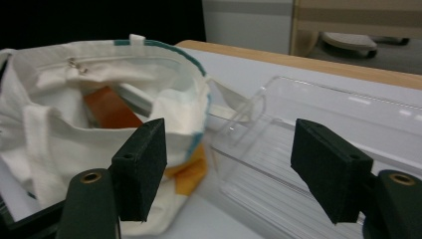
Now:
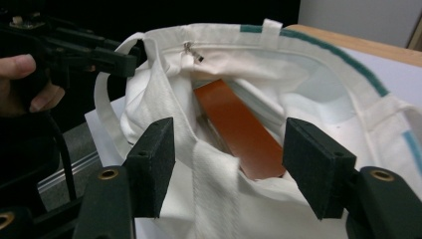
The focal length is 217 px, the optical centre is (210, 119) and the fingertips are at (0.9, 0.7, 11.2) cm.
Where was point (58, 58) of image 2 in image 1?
out of view
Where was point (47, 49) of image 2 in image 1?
out of view
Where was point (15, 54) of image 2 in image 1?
out of view
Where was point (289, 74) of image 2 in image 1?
[161, 74]
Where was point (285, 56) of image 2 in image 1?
[154, 60]
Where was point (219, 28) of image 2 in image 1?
[96, 44]
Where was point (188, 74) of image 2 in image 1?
[77, 84]
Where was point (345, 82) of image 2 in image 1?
[191, 72]
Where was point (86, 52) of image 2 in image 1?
out of view
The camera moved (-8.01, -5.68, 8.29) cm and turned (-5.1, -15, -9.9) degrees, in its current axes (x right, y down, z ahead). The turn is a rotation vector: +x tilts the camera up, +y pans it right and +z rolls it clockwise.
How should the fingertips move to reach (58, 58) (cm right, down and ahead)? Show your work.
In image 1: out of view, so can't triangulate
Depth: about 19.8 cm
Right of the camera: about -14.1 cm
Down from the camera: about -5.6 cm
From the fingertips = (right, down, depth) - fingertips = (-14.1, -5.6, 19.8) - (0.9, 0.7, 11.2) = (-15.0, -6.3, 8.6) cm
Would the fingertips close on that exact spot? no
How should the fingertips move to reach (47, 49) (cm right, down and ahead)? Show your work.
In image 1: out of view, so can't triangulate
Depth: about 19.5 cm
Right of the camera: about -14.8 cm
Down from the camera: about -6.4 cm
From the fingertips = (right, down, depth) - fingertips = (-14.8, -6.4, 19.5) - (0.9, 0.7, 11.2) = (-15.7, -7.1, 8.3) cm
Would the fingertips close on that exact spot? no
